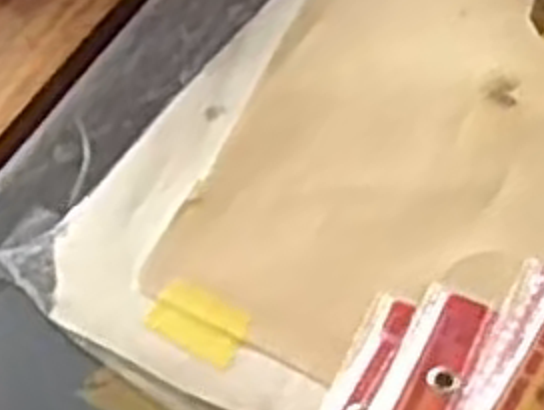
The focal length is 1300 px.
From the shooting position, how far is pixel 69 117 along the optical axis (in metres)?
0.44

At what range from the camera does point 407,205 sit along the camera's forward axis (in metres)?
0.41

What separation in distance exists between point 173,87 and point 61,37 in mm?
53

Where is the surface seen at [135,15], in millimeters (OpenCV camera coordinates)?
(-51, -71, 481)

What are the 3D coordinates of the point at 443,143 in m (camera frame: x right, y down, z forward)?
(0.056, -0.020, 0.429)

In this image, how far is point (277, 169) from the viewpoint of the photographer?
1.383 ft

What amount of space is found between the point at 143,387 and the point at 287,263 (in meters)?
0.06

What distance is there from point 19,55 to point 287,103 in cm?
10.3

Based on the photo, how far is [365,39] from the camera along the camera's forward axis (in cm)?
46.0

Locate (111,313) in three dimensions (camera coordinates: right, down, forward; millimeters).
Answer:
(-48, 32, 388)

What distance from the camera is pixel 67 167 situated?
0.42 m

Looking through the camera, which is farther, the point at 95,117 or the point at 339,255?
the point at 95,117

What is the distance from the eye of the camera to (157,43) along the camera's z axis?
0.47m

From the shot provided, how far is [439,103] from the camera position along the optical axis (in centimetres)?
44.0

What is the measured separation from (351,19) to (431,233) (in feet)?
0.32

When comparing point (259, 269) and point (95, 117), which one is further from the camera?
point (95, 117)

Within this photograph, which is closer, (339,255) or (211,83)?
(339,255)

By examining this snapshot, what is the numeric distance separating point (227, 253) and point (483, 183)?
0.281 feet

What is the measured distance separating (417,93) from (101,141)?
4.24 inches

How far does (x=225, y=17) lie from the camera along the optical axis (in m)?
0.47

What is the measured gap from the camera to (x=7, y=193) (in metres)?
0.42
